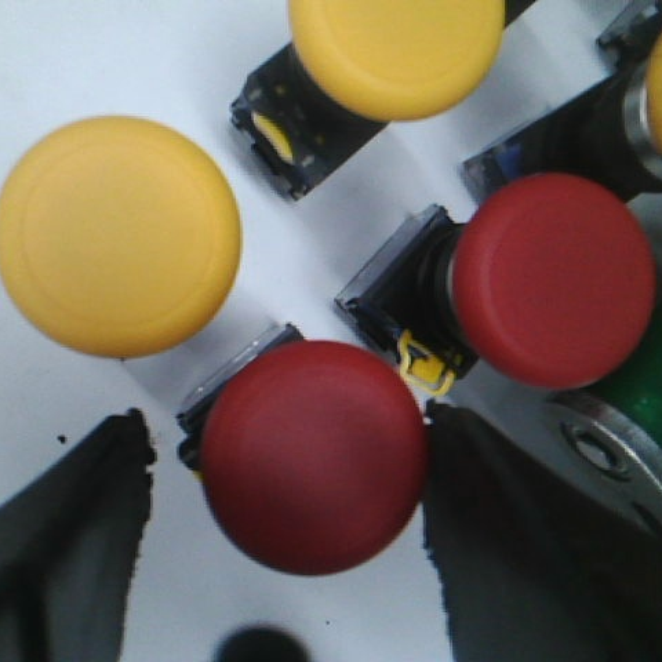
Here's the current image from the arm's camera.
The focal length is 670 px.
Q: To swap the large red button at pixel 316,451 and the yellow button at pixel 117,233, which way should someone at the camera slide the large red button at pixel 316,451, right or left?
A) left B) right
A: A
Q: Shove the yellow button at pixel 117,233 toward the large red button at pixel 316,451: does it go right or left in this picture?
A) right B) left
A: A
